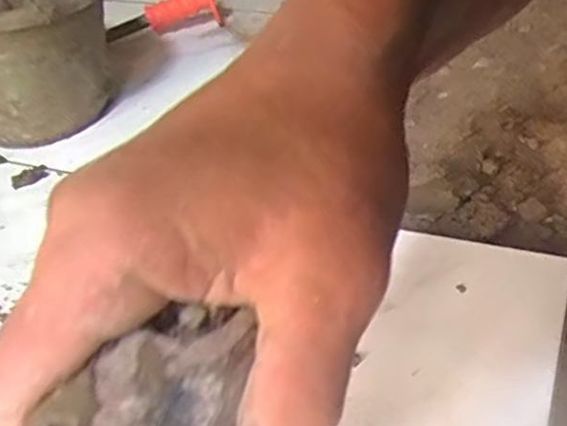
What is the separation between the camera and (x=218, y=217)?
0.134 m

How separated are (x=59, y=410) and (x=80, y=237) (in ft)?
0.117

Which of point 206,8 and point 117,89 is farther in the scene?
point 206,8

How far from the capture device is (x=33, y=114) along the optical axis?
2.361 feet

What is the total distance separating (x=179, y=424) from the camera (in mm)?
130

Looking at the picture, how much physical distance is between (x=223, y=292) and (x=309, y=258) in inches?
0.97

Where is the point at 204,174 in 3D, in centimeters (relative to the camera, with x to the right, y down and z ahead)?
(-1.6, -0.8, 13.6)

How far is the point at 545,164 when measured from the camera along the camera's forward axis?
0.641 meters

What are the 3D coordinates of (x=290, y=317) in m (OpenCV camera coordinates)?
(0.001, 0.022, 0.132)

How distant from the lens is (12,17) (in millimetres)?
647

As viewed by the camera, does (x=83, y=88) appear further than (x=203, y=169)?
Yes

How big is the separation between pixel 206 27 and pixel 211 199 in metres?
0.845

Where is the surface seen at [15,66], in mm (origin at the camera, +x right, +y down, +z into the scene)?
(-267, -144, 679)

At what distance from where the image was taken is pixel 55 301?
0.435ft

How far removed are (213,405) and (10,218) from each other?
1.892 feet

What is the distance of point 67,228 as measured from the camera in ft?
0.441

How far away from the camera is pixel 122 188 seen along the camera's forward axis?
0.439ft

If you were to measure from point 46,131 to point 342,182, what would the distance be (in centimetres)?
66.2

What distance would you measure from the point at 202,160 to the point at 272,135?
0.016 metres

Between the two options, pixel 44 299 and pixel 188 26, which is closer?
pixel 44 299

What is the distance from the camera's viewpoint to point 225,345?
140 mm

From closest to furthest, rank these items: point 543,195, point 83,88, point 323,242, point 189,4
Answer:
point 323,242, point 543,195, point 83,88, point 189,4

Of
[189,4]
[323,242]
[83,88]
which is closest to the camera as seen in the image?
[323,242]
